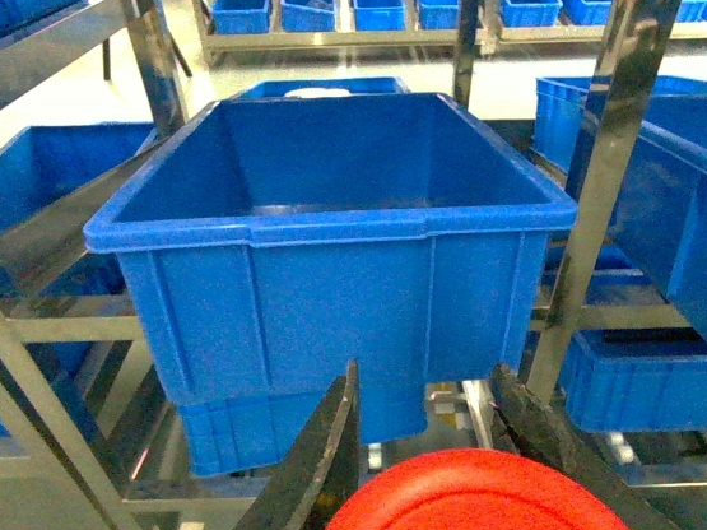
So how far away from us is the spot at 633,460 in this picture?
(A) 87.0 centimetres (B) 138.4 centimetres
(A) 87.0 centimetres

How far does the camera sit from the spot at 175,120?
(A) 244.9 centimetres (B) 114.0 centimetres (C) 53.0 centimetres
(B) 114.0 centimetres

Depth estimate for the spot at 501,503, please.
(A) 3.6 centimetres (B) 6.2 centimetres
(B) 6.2 centimetres

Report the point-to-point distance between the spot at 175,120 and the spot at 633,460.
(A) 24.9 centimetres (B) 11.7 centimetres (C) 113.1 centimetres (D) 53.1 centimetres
(C) 113.1 centimetres

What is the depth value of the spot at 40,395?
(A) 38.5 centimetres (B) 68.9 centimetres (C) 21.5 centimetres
(B) 68.9 centimetres

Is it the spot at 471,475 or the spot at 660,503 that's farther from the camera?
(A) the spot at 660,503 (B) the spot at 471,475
(A) the spot at 660,503

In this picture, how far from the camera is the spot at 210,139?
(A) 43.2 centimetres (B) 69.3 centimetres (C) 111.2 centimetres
(B) 69.3 centimetres

